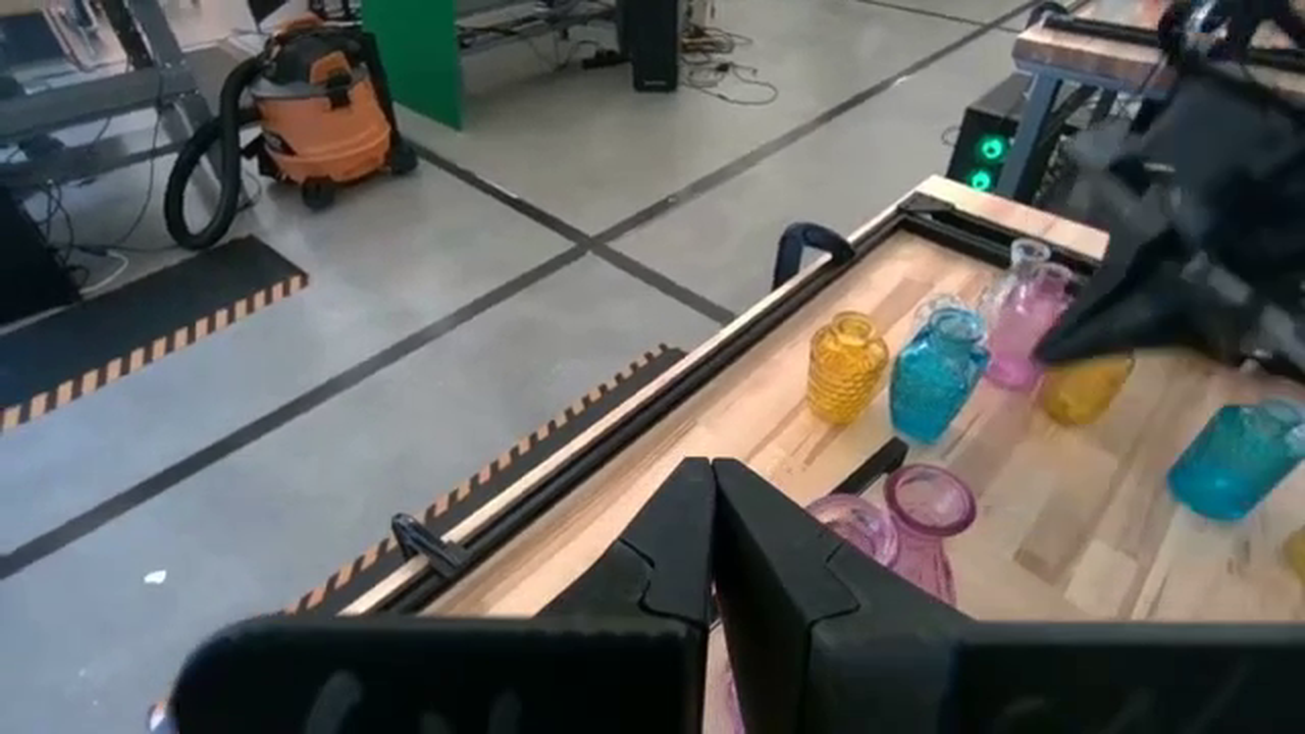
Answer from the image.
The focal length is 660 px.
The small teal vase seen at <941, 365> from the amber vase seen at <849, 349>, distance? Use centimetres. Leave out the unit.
7.9

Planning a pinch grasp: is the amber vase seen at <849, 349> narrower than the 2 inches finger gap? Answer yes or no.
no

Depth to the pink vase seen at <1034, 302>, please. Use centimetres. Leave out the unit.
64.4

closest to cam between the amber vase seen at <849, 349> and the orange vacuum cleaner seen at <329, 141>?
amber vase

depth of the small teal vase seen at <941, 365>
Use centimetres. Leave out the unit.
56.9

